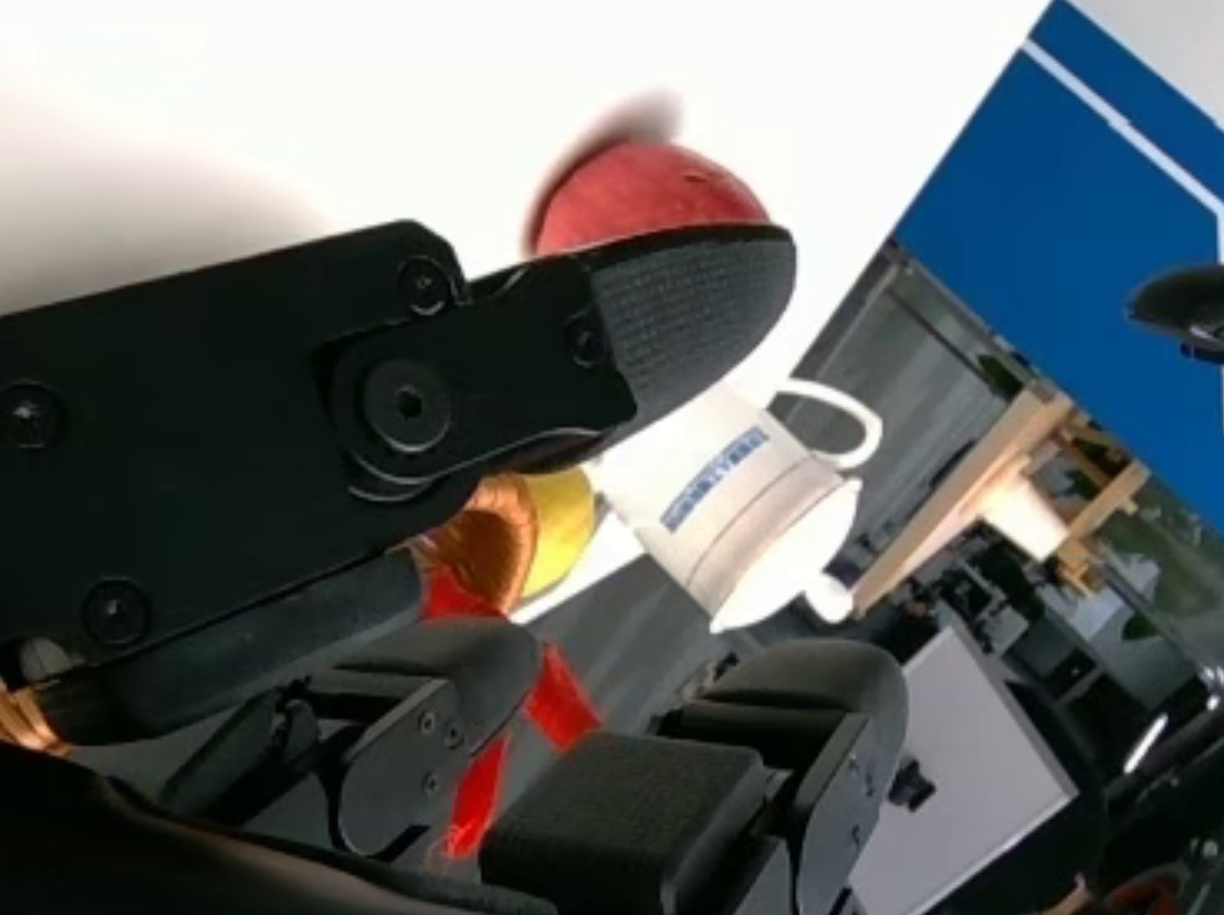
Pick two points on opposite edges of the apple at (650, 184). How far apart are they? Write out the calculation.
Physical size ≈ 6.5 cm
Edge pixels: (534, 202), (734, 172)
Size in the image = sqrt((734 - 534)^2 + (202 - 172)^2) = 202 px
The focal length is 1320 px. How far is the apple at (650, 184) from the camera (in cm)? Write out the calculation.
Distance from the camera = focal length * physical size / size in the image = 1320 * 6.5 / 202 = 42.5 cm
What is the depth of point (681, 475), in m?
0.56
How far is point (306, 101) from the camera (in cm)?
28.6
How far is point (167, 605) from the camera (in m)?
0.08
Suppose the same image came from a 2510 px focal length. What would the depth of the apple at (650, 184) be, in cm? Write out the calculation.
Distance from the camera = focal length * physical size / size in the image = 2510 * 6.5 / 202 = 80.8 cm
